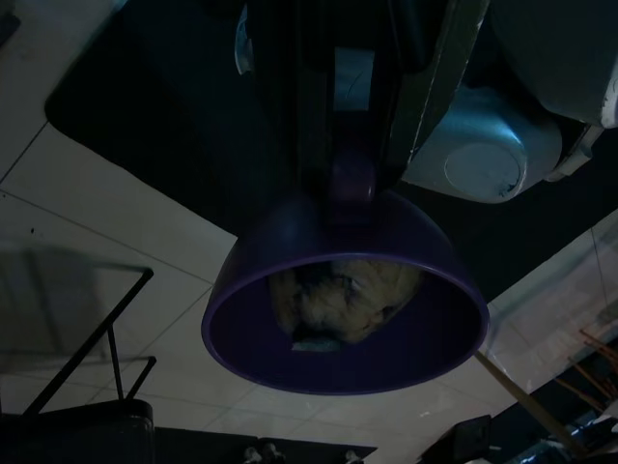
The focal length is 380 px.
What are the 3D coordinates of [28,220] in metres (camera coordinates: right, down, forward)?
(-0.575, -0.037, 0.784)

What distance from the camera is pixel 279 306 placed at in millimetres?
144

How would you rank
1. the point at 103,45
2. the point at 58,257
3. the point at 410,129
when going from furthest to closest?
the point at 58,257 → the point at 103,45 → the point at 410,129

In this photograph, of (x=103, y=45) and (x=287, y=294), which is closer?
(x=287, y=294)

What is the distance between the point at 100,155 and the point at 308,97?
0.800 m

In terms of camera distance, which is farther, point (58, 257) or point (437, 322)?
point (58, 257)

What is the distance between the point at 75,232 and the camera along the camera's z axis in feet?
2.733

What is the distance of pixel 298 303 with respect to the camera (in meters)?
0.136

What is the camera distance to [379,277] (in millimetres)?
125

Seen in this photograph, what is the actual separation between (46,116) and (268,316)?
717 millimetres

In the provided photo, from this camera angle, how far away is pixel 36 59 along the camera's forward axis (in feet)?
2.012

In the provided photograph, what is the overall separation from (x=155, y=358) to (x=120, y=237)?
488mm

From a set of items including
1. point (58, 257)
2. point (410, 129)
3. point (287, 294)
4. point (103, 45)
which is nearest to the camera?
point (410, 129)

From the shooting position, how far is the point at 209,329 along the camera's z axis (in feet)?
0.386

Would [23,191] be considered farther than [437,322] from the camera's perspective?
Yes

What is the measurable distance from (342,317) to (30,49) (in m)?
0.729

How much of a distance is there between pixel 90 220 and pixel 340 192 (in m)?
0.884

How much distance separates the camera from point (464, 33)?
61mm

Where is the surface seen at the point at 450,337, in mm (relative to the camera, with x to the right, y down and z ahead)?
(53, 37, 140)

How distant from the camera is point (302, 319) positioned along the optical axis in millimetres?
139

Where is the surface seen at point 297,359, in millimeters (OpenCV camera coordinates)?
(-4, 51, 162)

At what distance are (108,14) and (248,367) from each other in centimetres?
68.2

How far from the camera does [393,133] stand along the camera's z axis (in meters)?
0.074
